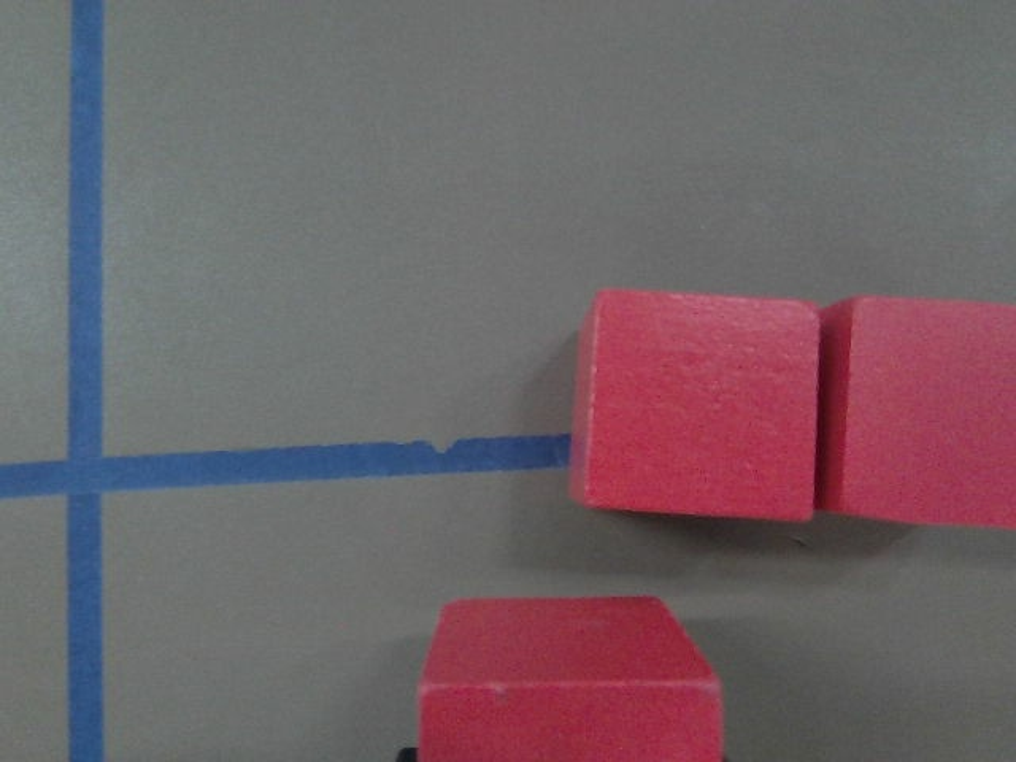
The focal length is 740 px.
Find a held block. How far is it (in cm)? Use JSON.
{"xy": [564, 675], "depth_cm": 13.2}
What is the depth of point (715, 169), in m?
0.22
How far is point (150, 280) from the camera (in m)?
0.22
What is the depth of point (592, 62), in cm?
22.2
